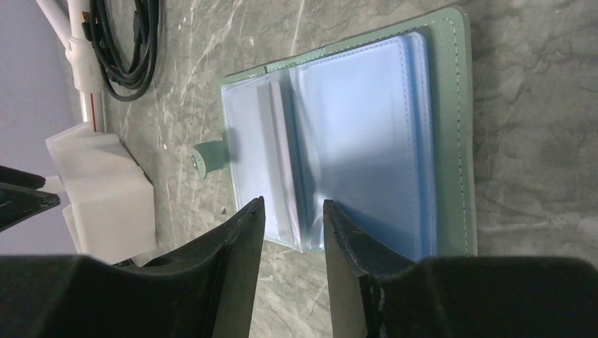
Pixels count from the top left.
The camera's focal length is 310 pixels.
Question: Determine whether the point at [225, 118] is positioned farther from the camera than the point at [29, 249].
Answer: No.

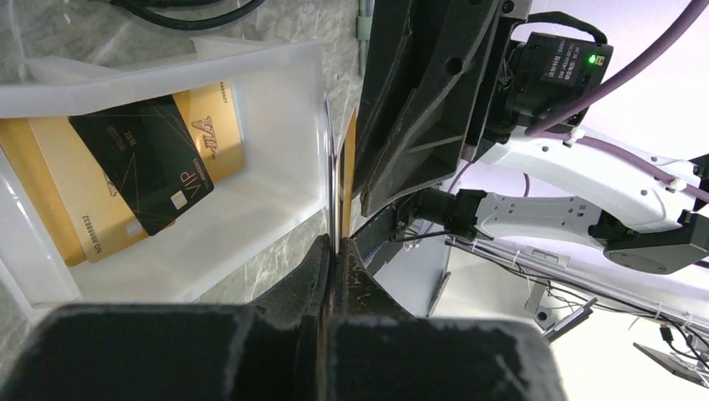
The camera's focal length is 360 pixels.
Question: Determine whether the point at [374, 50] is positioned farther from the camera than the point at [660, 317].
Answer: No.

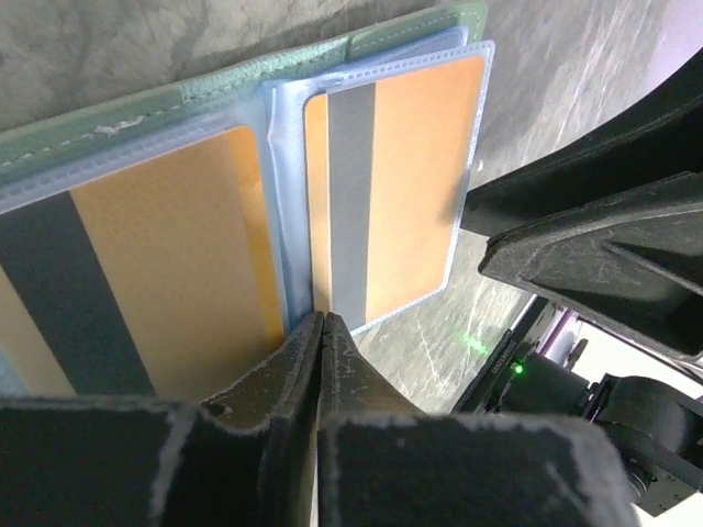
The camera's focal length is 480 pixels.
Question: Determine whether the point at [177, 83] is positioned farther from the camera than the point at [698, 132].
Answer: No.

